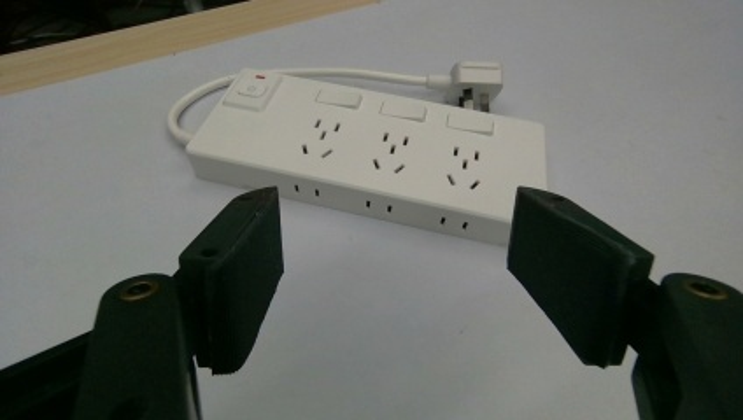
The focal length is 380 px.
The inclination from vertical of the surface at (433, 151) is 90°.
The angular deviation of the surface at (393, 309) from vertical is 90°.
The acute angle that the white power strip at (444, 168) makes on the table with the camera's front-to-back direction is 78°.
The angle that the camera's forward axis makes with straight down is 35°.
